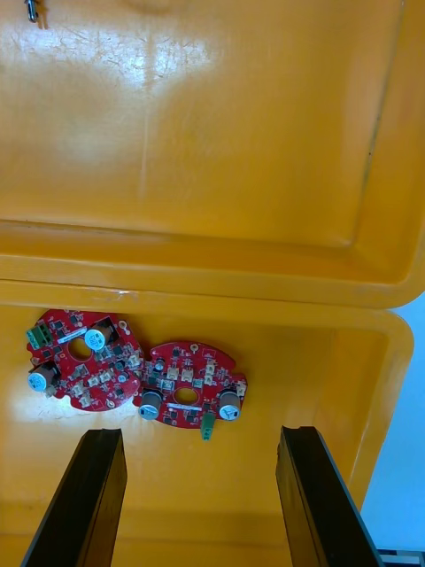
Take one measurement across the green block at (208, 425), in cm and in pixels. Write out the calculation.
True size ≈ 2.2 cm
Edge pixels: (208, 413), (208, 439)
Apparent size = 439 − 413 = 26 px
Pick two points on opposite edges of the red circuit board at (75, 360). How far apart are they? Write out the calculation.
True size ≈ 8.9 cm
Edge pixels: (32, 357), (143, 365)
Apparent size = √((143 − 32)² + (365 − 357)²) = 111 px
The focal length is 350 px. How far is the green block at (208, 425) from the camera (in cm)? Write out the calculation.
Depth = focal length × true size ÷ apparent size = 350 × 2.2 ÷ 26 = 29.6 cm
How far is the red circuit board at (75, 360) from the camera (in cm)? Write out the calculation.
Depth = focal length × true size ÷ apparent size = 350 × 8.9 ÷ 111 = 28.1 cm
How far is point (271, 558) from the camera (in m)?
0.311
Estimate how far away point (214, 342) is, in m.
0.274
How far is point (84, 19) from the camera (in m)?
0.208
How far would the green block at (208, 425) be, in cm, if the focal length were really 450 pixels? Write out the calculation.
Depth = focal length × true size ÷ apparent size = 450 × 2.2 ÷ 26 = 38.1 cm
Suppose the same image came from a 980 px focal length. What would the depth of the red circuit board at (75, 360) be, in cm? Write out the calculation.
Depth = focal length × true size ÷ apparent size = 980 × 8.9 ÷ 111 = 78.6 cm
